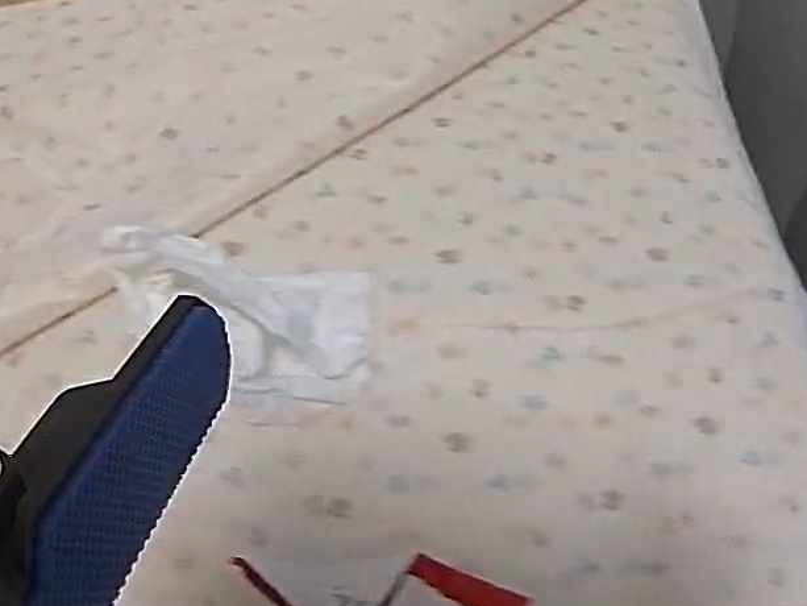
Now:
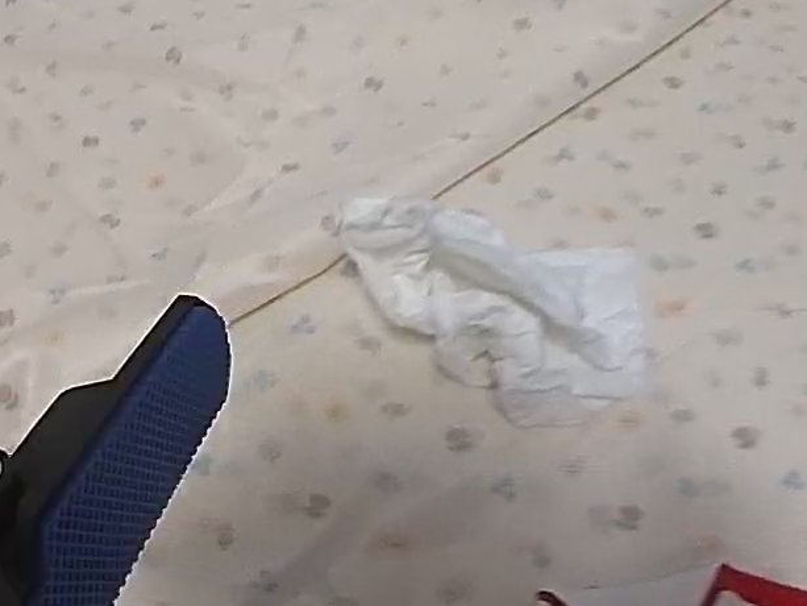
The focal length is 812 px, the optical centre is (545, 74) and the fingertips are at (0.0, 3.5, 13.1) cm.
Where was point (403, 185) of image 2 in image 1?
[174, 219]
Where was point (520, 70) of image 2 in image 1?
[294, 116]
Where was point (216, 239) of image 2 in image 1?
[24, 265]
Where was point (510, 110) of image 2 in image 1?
[278, 152]
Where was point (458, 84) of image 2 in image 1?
[239, 131]
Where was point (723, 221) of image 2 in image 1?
[467, 248]
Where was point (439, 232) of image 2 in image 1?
[167, 253]
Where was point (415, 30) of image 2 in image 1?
[210, 85]
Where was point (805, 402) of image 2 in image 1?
[522, 412]
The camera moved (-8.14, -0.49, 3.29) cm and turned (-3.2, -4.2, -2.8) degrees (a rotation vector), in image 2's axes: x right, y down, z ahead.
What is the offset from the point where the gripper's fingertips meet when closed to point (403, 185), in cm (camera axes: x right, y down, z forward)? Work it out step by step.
Same point in image 1: (174, 219)
Lens distortion: too large to triangulate
Estimated depth ≈ 28.8 cm
Right of the camera = (x − centre x) × depth ÷ focal length = (403 − 545) × 28.8 ÷ 812 = -5.0 cm
Down from the camera = (y − centre y) × depth ÷ focal length = (185 − 74) × 28.8 ÷ 812 = 3.9 cm
From the fingertips = (right, down, depth) − fingertips = (-5.0, 3.9, 28.8) − (0.0, 3.5, 13.1) = (-5.0, 0.4, 15.7) cm
Between the fingers? no
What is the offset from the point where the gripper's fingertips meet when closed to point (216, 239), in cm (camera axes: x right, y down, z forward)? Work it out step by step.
Same point in image 1: (24, 265)
Lens distortion: too large to triangulate
Estimated depth ≈ 25.5 cm
Right of the camera ≈ -11.1 cm
Down from the camera ≈ 5.6 cm
From the fingertips = (right, down, depth) − fingertips = (-11.1, 5.6, 25.5) − (0.0, 3.5, 13.1) = (-11.1, 2.1, 12.4) cm
Between the fingers? no
